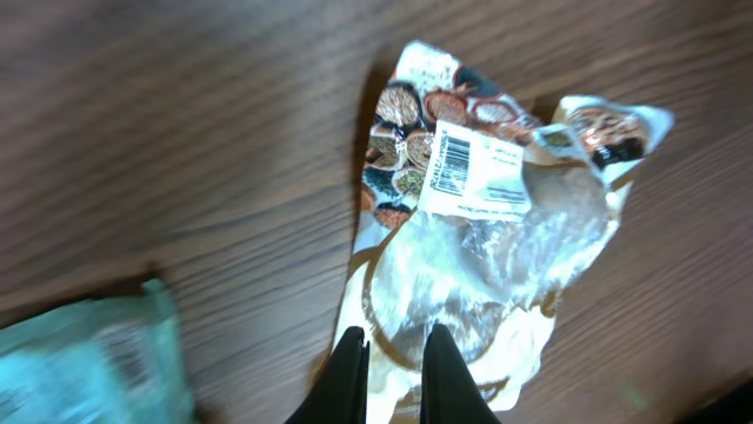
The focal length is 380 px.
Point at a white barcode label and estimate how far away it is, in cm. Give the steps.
Position in the image: (474, 187)
Opposite edges: (471, 218), (489, 137)
Span in pixels = sqrt((489 - 471)^2 + (218 - 137)^2) = 83 px
Actual span: about 3.7 cm
Distance = focal length * actual span / span in pixels = 380 * 3.7 / 83 = 16.9 cm
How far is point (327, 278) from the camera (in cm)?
19.7
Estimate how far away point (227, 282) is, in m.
0.18
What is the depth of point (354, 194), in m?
0.18
